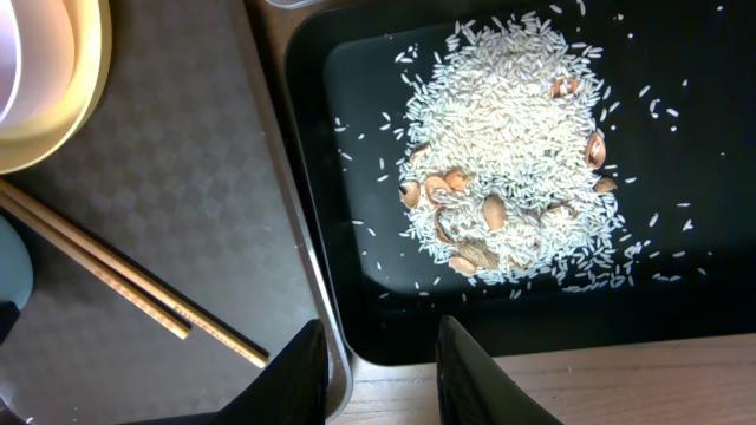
With the gripper as reference, the light blue bowl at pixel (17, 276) sits to the left.
Relative to the camera, the light blue bowl sits at a depth of 0.248 meters.
